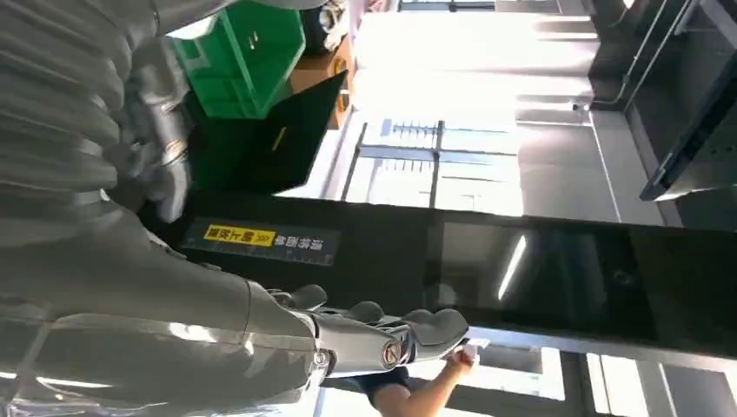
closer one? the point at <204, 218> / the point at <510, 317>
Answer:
The point at <510, 317> sits closer.
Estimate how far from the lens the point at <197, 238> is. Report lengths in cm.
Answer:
The depth is 49 cm.
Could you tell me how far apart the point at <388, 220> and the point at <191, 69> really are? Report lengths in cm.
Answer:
Just about 47 cm.
